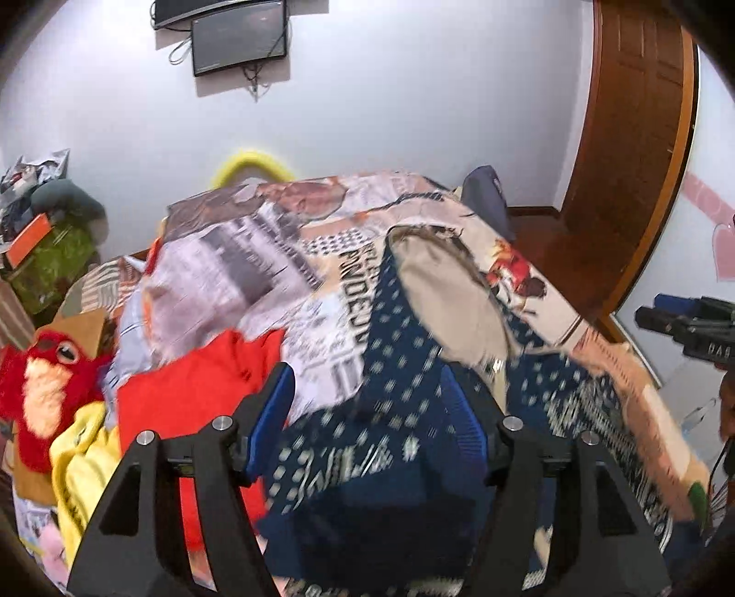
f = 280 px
<question>Which one's further back, the spot at (591, 254) or the spot at (455, 243)?</question>
<answer>spot at (591, 254)</answer>
<question>Find the real distance, not the image one, between the spot at (201, 335) and the spot at (591, 254). I need it in centimetres. Just the number.</question>
<answer>217.4</answer>
<question>Please compute the straight-line distance between the spot at (183, 363) and the spot at (387, 515). I need it in centimetres. Just the number.</question>
<answer>31.3</answer>
<question>Which of these two is further from the camera: the spot at (389, 368), the spot at (201, 335)?</question>
<answer>spot at (201, 335)</answer>
